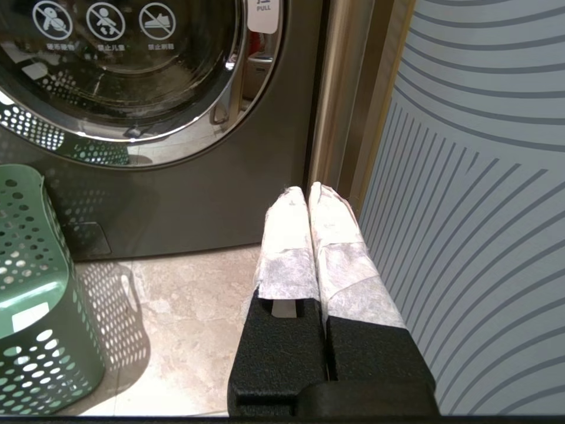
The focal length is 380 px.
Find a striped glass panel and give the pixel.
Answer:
[515, 206]

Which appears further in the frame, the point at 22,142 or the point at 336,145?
the point at 22,142

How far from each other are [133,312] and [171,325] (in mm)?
88

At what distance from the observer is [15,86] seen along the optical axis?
57.4cm

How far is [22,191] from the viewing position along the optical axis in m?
0.70

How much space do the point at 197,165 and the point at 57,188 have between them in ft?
0.90

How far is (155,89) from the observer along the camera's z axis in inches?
24.34

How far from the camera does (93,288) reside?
2.756ft

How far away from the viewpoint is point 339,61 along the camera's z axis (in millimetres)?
238

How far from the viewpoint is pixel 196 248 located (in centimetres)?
89.3

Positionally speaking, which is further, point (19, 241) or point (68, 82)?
point (19, 241)

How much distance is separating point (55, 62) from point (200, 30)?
22.4 centimetres

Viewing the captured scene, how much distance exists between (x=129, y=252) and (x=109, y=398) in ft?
1.02

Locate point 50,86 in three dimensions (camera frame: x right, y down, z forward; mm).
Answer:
(-364, -196, 588)

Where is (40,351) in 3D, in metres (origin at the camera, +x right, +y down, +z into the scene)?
(-0.322, 0.186, 0.497)

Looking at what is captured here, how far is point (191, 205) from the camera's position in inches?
31.54

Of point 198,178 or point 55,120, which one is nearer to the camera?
point 55,120

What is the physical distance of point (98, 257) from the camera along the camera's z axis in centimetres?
87.0
